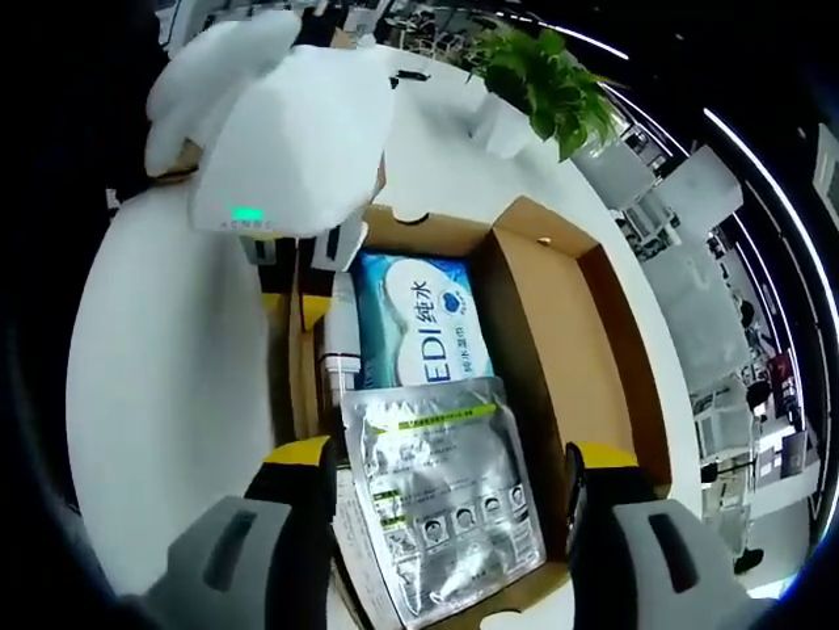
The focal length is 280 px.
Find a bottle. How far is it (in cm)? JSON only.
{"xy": [341, 361], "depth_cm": 18.4}
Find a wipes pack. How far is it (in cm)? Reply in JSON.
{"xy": [426, 328], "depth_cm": 18.9}
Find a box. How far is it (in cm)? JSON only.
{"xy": [564, 328], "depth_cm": 22.2}
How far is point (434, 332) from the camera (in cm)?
19.0
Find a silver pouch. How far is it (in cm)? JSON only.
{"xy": [446, 486], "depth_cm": 14.3}
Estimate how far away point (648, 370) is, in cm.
23.2
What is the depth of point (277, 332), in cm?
20.4
